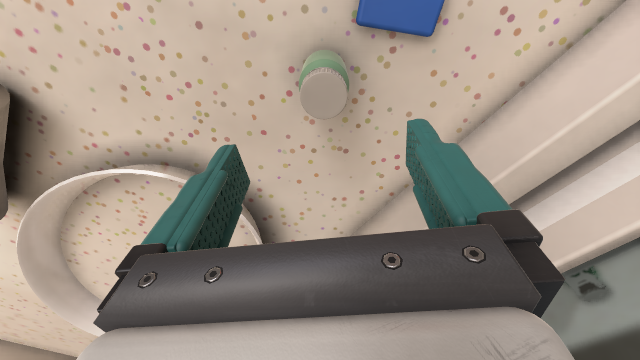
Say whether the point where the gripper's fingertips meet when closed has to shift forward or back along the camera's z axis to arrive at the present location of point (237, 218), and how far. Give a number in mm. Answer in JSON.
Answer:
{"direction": "back", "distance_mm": 18}

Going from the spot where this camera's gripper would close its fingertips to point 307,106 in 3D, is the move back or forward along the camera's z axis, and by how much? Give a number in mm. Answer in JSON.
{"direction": "forward", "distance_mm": 113}

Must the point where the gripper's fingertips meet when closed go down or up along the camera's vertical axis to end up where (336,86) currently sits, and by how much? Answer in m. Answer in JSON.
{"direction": "up", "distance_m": 0.075}

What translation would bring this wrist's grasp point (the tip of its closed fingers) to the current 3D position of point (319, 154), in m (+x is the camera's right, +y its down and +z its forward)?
(-0.002, -0.024, 0.251)

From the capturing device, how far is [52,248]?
1.736ft

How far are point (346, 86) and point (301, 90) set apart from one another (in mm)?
45

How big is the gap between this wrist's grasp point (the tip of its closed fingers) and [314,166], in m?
0.265

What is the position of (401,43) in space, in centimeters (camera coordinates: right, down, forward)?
(9.7, -16.2, 31.2)

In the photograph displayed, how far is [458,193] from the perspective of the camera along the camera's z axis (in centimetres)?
8.9

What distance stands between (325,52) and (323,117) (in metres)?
0.086

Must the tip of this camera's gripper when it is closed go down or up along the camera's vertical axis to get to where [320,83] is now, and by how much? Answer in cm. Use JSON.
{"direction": "up", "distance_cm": 7.7}

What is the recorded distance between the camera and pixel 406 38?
1.014 feet

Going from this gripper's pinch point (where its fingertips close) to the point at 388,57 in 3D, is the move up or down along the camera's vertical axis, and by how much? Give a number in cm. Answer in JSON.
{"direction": "up", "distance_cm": 13.5}

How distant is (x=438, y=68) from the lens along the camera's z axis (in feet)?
1.075

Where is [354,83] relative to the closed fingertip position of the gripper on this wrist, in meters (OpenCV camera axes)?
(0.044, -0.110, 0.188)

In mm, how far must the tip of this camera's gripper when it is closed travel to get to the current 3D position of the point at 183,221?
81

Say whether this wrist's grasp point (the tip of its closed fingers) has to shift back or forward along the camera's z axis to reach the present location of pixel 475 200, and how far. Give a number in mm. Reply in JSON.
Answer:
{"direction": "back", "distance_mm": 69}

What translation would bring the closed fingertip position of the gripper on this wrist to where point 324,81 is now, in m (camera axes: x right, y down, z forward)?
(0.003, -0.079, 0.098)

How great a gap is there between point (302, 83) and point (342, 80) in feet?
0.131

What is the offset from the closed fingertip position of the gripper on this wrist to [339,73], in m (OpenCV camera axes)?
(0.018, -0.092, 0.112)
